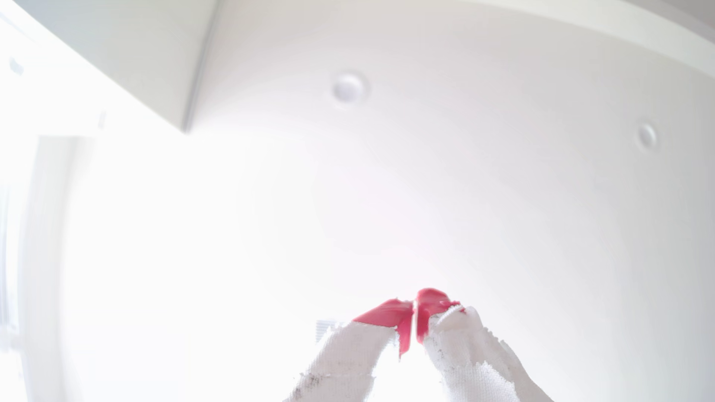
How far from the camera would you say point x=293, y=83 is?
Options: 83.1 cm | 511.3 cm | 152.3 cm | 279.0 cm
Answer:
83.1 cm
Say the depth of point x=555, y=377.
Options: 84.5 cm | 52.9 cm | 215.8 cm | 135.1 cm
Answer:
84.5 cm
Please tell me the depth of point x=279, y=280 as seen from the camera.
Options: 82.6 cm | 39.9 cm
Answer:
82.6 cm
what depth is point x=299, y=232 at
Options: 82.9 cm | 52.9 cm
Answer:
82.9 cm
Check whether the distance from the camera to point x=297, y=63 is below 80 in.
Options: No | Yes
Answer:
Yes
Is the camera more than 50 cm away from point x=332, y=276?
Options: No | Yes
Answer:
Yes
